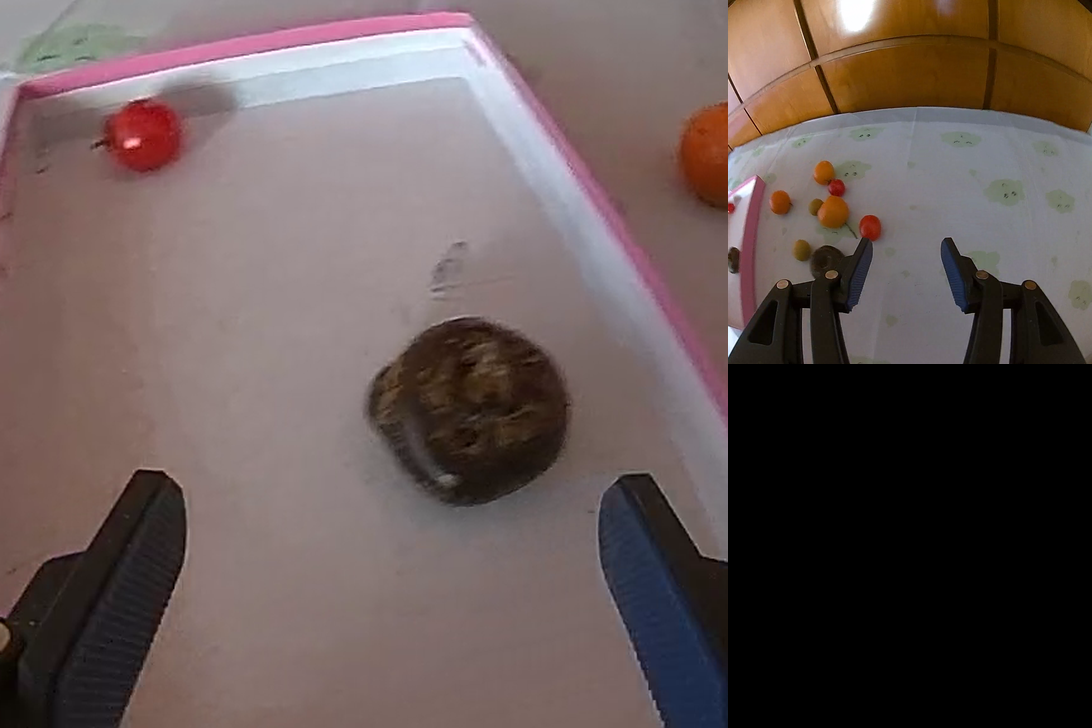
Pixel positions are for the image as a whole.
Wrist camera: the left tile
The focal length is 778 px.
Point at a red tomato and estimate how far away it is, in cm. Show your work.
Location: (145, 136)
Edges: (112, 157), (180, 115)
Size in pixels = √((180 − 112)² + (157 − 115)²) = 80 px
Real size ≈ 2.9 cm
Depth = focal length × real size / size in pixels = 778 × 2.9 / 80 = 28.2 cm
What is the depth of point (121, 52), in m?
0.336
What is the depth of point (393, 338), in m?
0.225
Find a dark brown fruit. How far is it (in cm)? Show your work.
Location: (470, 411)
Edges: (417, 337), (530, 482)
Size in pixels = √((530 − 417)² + (482 − 337)²) = 184 px
Real size ≈ 4.5 cm
Depth = focal length × real size / size in pixels = 778 × 4.5 / 184 = 19.0 cm
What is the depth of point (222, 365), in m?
0.217
